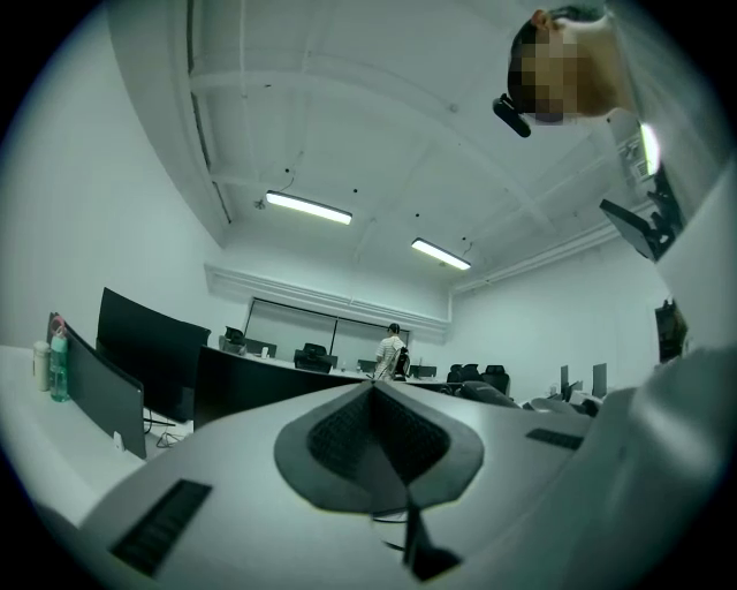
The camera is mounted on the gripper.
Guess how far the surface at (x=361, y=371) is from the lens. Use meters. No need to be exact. About 3.15 meters.
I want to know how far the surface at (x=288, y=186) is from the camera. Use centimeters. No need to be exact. About 226 centimeters.
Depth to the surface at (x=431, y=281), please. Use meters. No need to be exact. About 4.13 meters.
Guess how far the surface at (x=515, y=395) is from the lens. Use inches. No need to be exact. About 87 inches.
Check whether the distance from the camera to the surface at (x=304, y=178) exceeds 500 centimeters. No.
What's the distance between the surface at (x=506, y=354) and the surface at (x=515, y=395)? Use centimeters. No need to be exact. About 76 centimeters.
